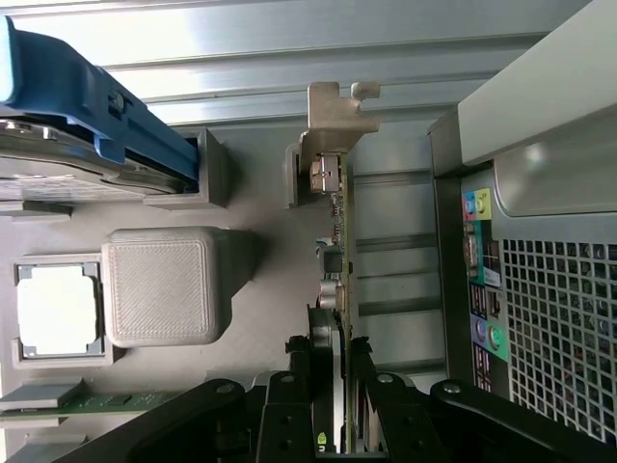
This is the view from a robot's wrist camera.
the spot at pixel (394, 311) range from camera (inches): 9.3
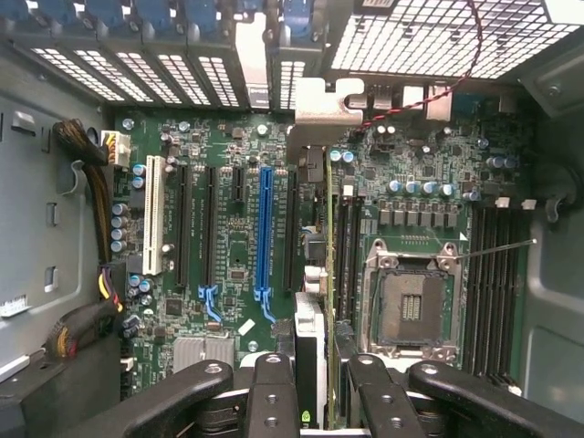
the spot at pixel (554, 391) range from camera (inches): 9.9
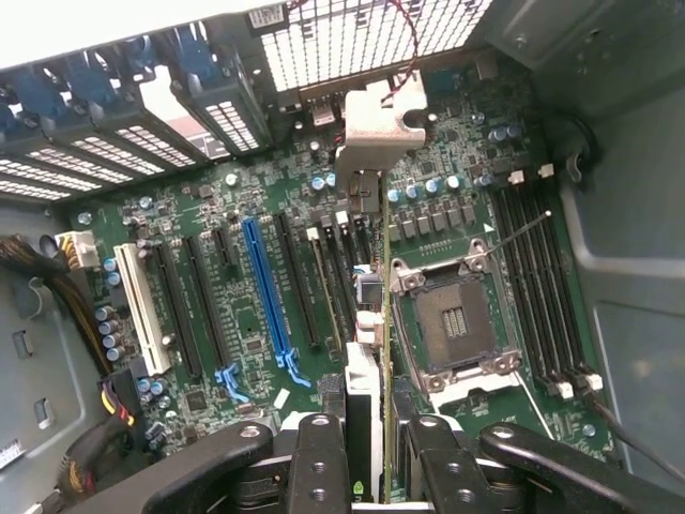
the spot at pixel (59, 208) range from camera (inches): 10.8
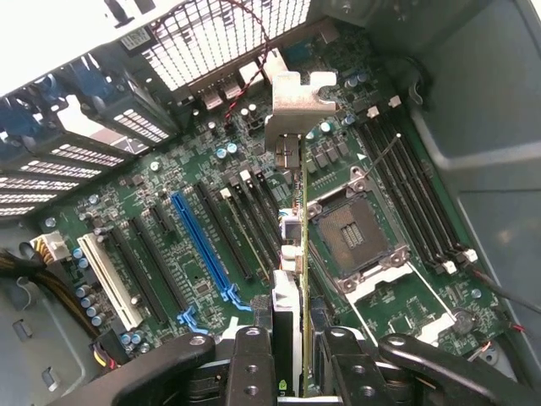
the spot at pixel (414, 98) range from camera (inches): 10.5
